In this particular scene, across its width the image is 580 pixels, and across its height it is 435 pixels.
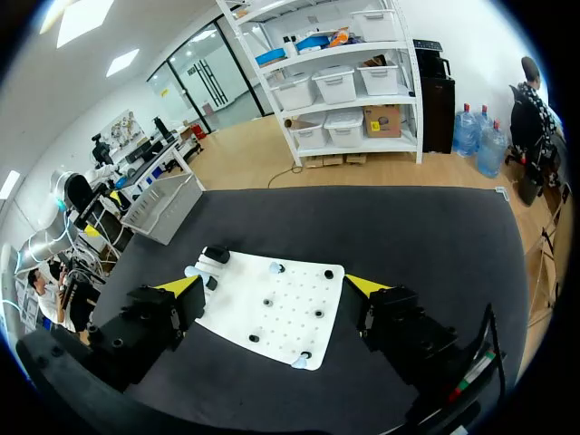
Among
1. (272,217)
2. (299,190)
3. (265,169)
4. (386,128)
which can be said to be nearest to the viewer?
(272,217)

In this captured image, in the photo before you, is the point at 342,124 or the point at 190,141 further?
the point at 190,141

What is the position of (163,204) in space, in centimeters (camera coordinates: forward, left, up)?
(69.5, 47.7, 2.9)

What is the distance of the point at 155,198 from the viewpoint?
2.356 ft

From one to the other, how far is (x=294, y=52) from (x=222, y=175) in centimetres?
174.8

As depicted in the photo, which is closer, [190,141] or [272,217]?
[272,217]

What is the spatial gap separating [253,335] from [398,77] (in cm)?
201.8

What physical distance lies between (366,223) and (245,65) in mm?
3684

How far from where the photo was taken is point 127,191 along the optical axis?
7.024 feet

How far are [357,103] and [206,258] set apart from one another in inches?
54.26

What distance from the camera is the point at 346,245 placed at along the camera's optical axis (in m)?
0.295

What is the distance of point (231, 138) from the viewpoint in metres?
3.309

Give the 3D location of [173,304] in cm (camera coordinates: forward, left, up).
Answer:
(6.8, 4.6, -4.1)

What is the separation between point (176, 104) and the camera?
3779 millimetres

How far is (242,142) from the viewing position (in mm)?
2915

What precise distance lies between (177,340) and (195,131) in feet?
16.106

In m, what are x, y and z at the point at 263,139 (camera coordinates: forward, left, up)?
(2.684, 0.227, 1.065)

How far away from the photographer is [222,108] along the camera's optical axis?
3.660 meters

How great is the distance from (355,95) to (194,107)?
13.242ft

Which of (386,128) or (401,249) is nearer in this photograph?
(401,249)

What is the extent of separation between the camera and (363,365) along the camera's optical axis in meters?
0.162

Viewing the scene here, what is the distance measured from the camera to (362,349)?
0.179m

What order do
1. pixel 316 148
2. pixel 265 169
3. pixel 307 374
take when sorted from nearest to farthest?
pixel 307 374 → pixel 316 148 → pixel 265 169
